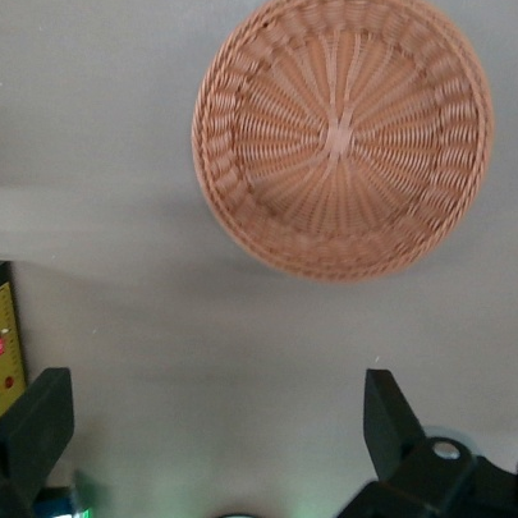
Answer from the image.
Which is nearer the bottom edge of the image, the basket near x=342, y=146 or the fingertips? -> the fingertips
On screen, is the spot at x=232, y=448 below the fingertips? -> yes
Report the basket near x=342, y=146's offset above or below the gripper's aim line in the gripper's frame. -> 6.6 cm up
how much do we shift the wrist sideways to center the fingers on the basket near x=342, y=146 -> 10.2 cm to the right
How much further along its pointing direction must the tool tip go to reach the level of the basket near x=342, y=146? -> 38.0 cm
